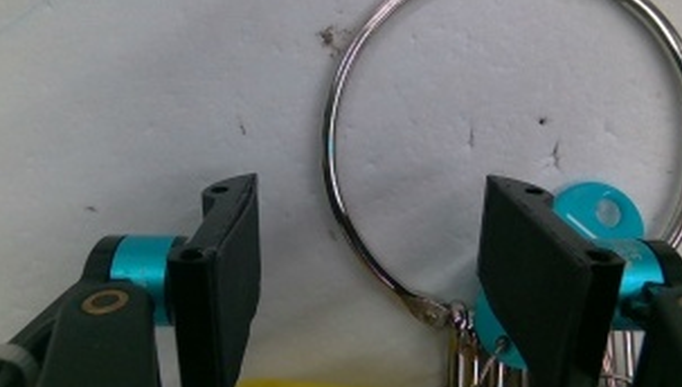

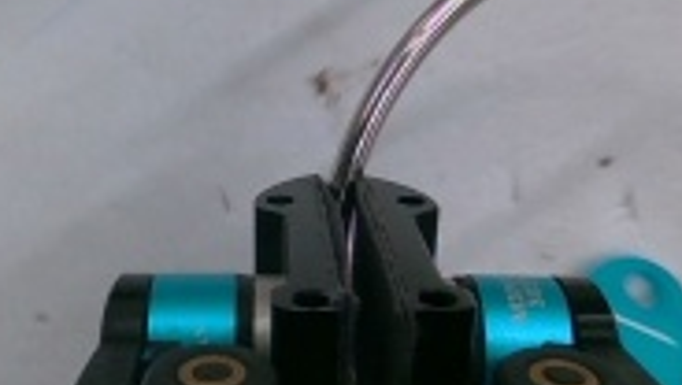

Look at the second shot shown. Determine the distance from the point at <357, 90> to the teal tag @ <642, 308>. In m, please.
That's roughly 0.064 m.
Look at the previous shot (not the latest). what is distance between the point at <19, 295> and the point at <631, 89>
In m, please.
Best guess: 0.149 m.
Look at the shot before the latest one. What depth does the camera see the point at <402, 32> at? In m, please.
Around 0.107 m.
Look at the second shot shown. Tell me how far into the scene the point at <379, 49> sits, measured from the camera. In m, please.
Somewhere near 0.149 m.
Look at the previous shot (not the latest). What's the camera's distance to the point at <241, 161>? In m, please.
It's 0.109 m away.
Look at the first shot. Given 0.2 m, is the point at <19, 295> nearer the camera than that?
yes
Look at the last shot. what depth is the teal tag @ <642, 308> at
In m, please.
0.148 m from the camera.
